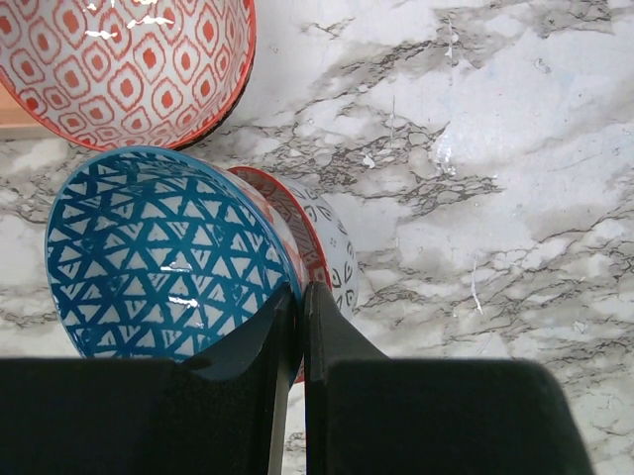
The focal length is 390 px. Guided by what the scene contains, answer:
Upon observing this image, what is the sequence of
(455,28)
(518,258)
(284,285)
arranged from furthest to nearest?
(518,258), (455,28), (284,285)

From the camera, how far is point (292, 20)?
24.4 centimetres

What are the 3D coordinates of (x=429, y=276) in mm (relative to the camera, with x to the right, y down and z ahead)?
(75, 23, 269)

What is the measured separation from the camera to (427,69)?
0.25m

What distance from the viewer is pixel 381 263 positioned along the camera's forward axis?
0.27 m

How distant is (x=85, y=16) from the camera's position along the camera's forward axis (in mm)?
202

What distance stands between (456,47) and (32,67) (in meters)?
0.24

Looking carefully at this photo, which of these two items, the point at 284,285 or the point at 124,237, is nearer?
the point at 284,285

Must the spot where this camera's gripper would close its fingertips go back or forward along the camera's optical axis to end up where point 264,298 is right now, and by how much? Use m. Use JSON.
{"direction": "forward", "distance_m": 0.028}

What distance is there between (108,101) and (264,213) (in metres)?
0.14

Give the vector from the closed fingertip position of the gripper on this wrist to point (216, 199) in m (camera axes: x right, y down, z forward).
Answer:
(-0.038, -0.037, 0.018)

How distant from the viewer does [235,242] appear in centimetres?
17.7

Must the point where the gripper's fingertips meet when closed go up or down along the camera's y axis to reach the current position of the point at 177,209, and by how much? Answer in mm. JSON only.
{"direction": "up", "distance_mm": 33}

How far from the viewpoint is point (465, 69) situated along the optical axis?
250 millimetres

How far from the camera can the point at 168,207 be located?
173 mm

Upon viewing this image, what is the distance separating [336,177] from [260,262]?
0.11 meters

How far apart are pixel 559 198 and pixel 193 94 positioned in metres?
0.24

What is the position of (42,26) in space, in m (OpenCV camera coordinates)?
(-0.136, -0.106, 0.188)

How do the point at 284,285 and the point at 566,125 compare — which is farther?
the point at 566,125

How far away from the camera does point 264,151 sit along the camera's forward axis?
0.26m

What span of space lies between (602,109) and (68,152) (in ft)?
1.16

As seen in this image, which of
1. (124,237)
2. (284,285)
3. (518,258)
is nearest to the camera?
(284,285)

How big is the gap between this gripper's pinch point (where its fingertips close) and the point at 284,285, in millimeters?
13

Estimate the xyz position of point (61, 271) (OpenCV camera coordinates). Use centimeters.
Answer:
(-11.0, 1.2, 16.3)

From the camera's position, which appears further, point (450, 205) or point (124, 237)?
point (450, 205)

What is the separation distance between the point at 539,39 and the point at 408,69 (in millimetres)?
87

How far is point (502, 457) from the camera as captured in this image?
2.9cm
